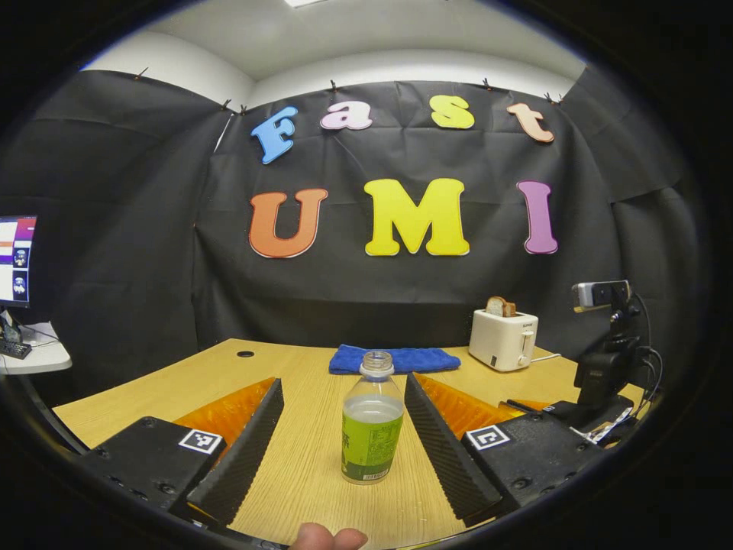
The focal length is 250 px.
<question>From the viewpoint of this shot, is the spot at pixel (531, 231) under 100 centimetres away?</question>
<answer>Yes.</answer>
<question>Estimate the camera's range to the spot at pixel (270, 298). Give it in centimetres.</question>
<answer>73.3 centimetres.</answer>
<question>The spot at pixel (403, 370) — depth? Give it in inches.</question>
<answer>19.8 inches.</answer>
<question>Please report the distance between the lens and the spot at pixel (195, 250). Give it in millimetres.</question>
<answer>752 millimetres.</answer>
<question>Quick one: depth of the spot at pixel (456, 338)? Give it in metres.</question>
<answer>0.708 metres.</answer>
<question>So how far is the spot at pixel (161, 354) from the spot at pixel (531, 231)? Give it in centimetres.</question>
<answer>136.1 centimetres.</answer>
